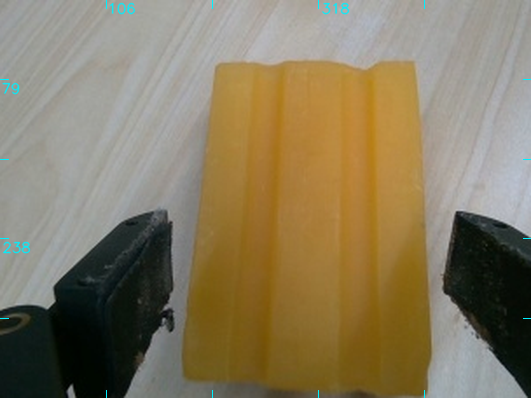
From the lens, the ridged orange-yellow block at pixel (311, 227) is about 11.4 centimeters away.
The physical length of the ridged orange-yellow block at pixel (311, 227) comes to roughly 10.4 centimeters.
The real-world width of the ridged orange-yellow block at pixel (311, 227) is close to 6.8 centimeters.
